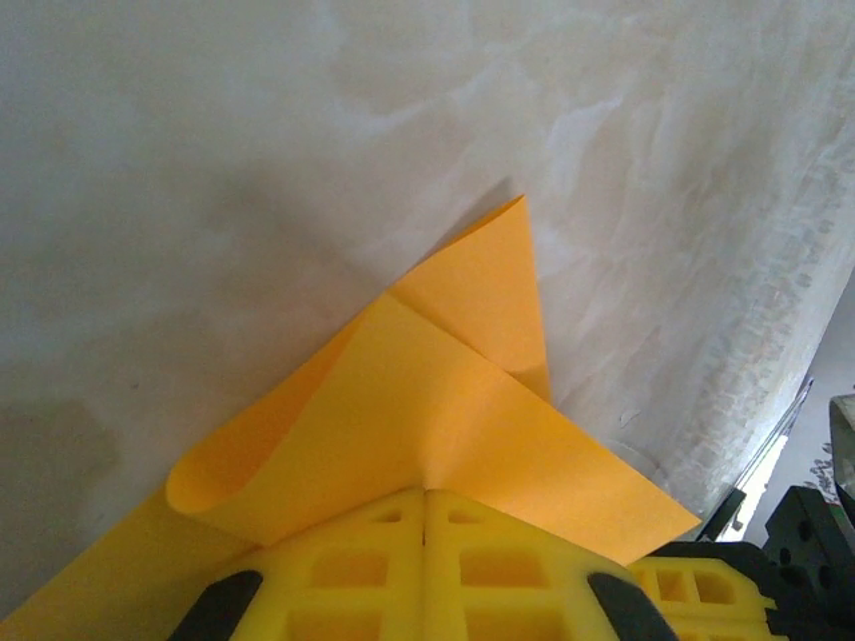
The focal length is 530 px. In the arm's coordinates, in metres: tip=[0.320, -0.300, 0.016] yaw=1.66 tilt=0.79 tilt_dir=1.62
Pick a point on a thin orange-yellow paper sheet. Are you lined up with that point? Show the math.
Thin orange-yellow paper sheet: at (425, 394)
Where the gripper would land, going straight down: (415, 511)
Offset right in the picture ≈ -0.001 m
Offset up in the picture ≈ 0.027 m
Picture right, in the arm's axes = (cos(yaw), sin(yaw)) = (cos(1.66), sin(1.66)) = (-0.089, 0.996)
Picture up, in the arm's axes = (-sin(yaw), cos(yaw)) = (-0.996, -0.089)
Move = offset right × picture right + offset up × picture up = -0.001 × (-0.089, 0.996) + 0.027 × (-0.996, -0.089) = (-0.027, -0.003) m
Goal = tip + move = (0.320, -0.300) + (-0.027, -0.003) = (0.293, -0.303) m
Distance to move = √((-0.027)² + (-0.003)²) = 0.027 m
Lined up (within 0.02 m)? 0.027 ≥ 0.02, so no
